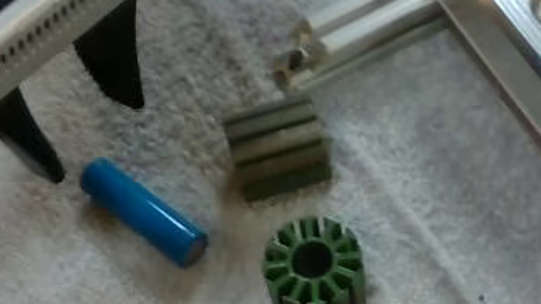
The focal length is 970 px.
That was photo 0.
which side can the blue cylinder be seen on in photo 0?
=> Left.
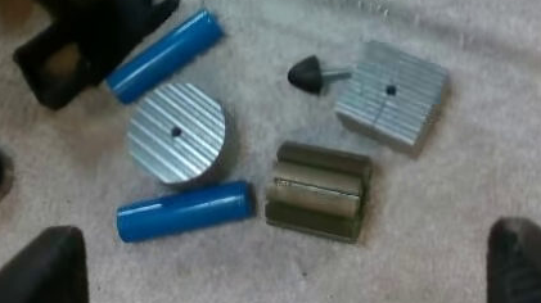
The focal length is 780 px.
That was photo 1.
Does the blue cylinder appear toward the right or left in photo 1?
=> Left.
